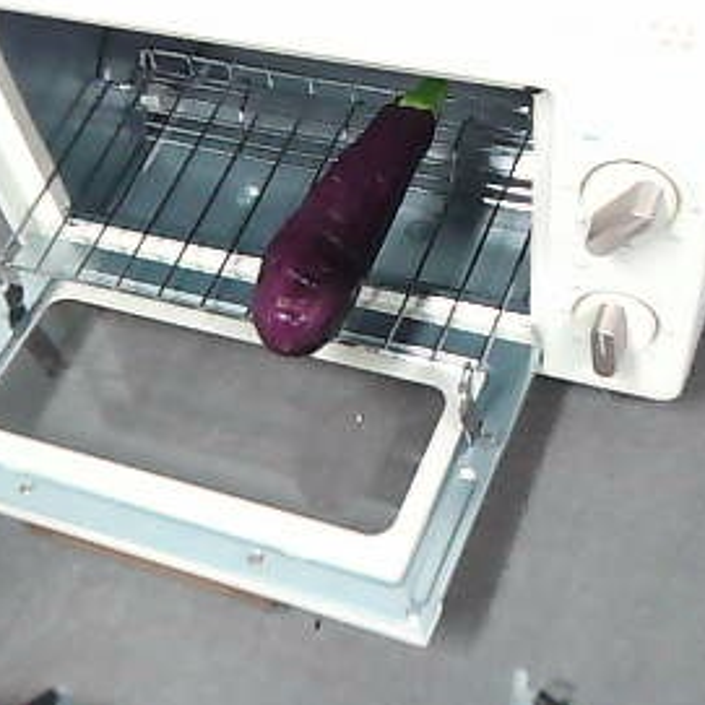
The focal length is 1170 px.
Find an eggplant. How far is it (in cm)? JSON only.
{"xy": [318, 258], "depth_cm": 49.2}
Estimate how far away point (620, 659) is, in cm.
51.3
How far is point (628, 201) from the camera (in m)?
0.436
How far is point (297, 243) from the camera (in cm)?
49.6
